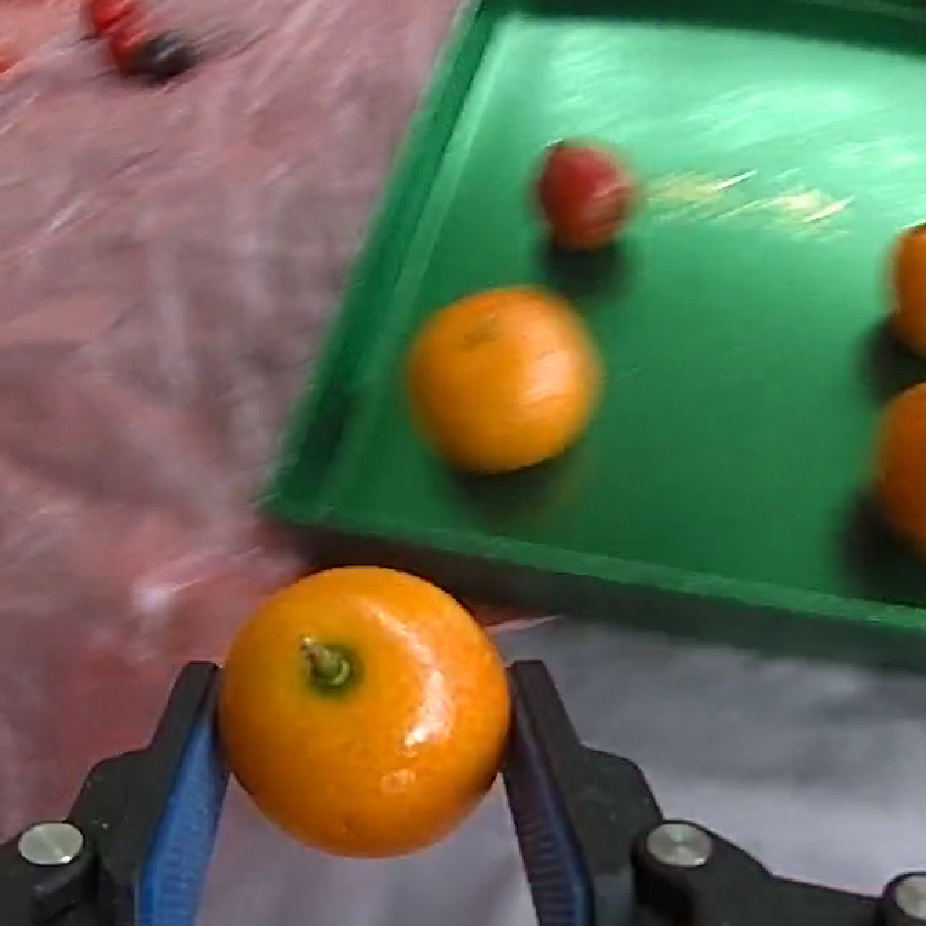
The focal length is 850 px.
Can I get the width of the orange at 360,685, in mm? -> 39 millimetres.
Range to the green tray at 797,101, in mm? -> 265 millimetres.
Do you think the red apple at 582,188 or the orange at 360,685 is closer to the camera? -> The orange.
The red apple at 582,188 from the orange at 360,685, distance, in mm? -> 182 millimetres.
